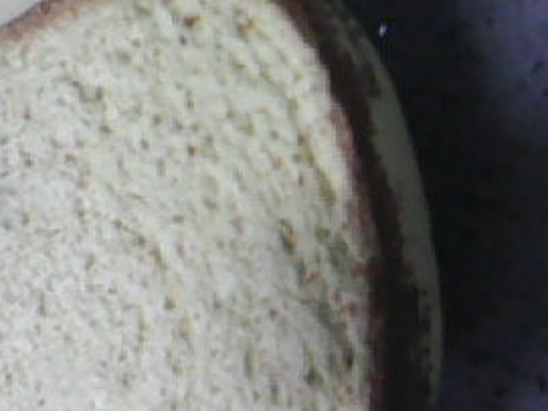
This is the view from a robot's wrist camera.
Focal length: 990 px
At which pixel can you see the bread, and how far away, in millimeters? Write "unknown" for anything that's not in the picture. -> column 138, row 274, 181 millimeters
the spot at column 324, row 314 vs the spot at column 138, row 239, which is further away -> The spot at column 138, row 239
